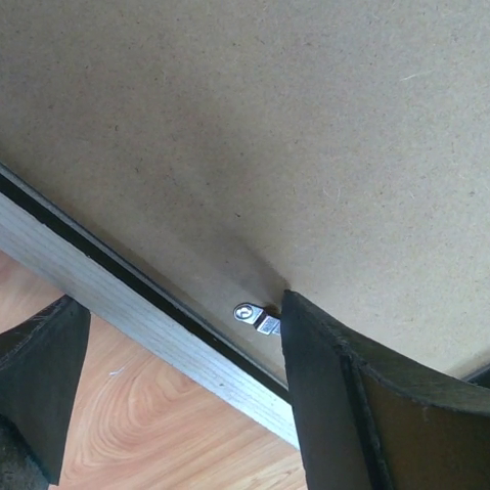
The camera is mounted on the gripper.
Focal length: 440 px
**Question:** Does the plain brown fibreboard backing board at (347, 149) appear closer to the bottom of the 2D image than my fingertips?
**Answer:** No.

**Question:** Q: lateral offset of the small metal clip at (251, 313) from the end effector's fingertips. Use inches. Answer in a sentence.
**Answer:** The lateral offset of the small metal clip at (251, 313) from the gripper fingertips is 0.9 in to the right.

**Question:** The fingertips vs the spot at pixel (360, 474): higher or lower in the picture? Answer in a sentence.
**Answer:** The fingertips are higher in the picture.

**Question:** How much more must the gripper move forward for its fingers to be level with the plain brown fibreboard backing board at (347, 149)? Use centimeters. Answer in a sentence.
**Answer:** To be level with the plain brown fibreboard backing board at (347, 149), the gripper must still advance 1.9 cm.

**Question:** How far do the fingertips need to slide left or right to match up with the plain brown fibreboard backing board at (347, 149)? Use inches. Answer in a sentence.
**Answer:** The side-to-side move that centers the gripper on the plain brown fibreboard backing board at (347, 149) is 1.8 in to the right.

